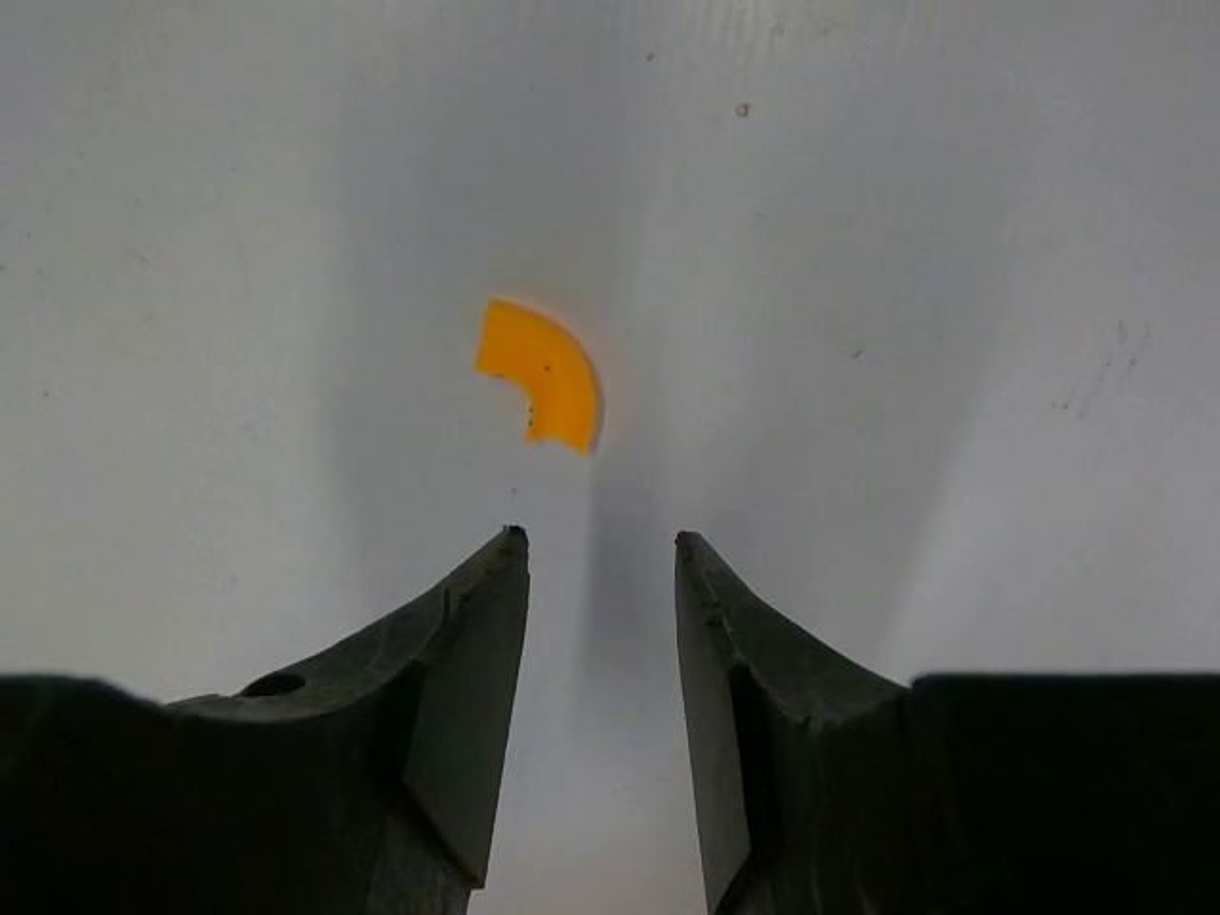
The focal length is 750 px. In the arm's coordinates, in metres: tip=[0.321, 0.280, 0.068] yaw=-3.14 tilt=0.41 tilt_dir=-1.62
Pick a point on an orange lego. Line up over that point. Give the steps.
Orange lego: pixel (542, 374)
Going straight down, the gripper lands at: (603, 434)
Error right in the picture ≈ -0.014 m
Error up in the picture ≈ 0.019 m
Picture right, in the arm's axes = (cos(yaw), sin(yaw)) = (cos(-3.14), sin(-3.14)) = (-1.000, -0.002)
Picture up, in the arm's axes = (-sin(yaw), cos(yaw)) = (0.002, -1.000)
Move = error right × picture right + error up × picture up = -0.014 × (-1.000, -0.002) + 0.019 × (0.002, -1.000) = (0.014, -0.019) m
Goal = tip + move = (0.321, 0.280) + (0.014, -0.019) = (0.335, 0.261) m
Distance to move = √(0.014² + (-0.019)²) = 0.024 m
Lined up before moving (within 0.02 m)? 0.024 ≥ 0.02, so no
